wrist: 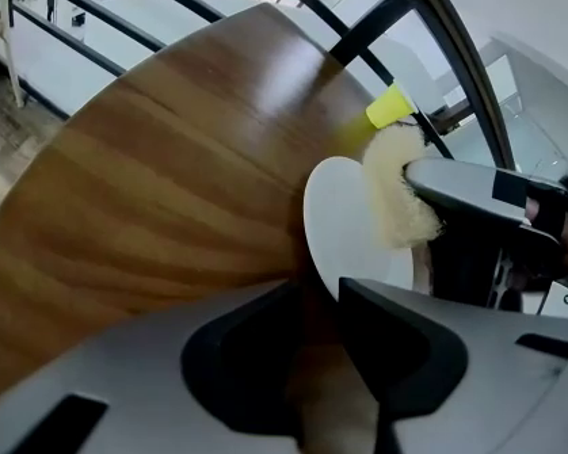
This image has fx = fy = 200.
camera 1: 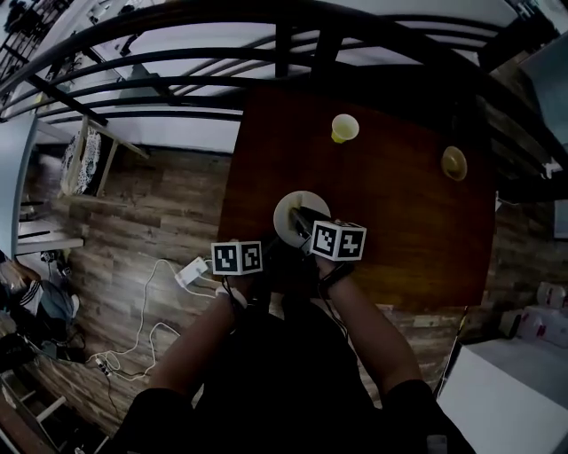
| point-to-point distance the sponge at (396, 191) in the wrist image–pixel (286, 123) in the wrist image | 11.0 centimetres |
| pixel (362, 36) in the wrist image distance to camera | 30.7 centimetres |
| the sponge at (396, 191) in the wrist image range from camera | 11.9 centimetres |
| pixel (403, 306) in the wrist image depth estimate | 6.9 centimetres |
